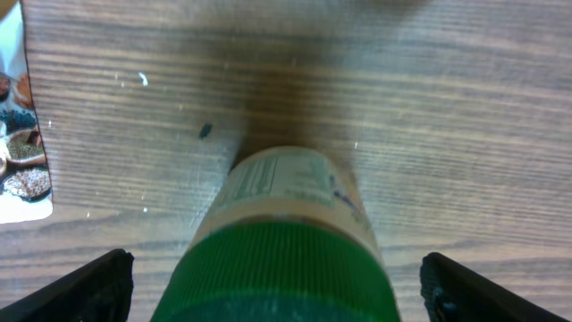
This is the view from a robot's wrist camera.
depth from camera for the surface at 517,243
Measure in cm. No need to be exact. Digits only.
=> 15
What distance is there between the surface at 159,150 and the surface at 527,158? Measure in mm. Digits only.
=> 169
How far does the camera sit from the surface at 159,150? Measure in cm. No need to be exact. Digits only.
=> 14
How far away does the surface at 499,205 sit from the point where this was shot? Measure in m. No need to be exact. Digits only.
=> 0.14
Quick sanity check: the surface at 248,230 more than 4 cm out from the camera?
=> yes
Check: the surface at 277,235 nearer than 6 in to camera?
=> yes
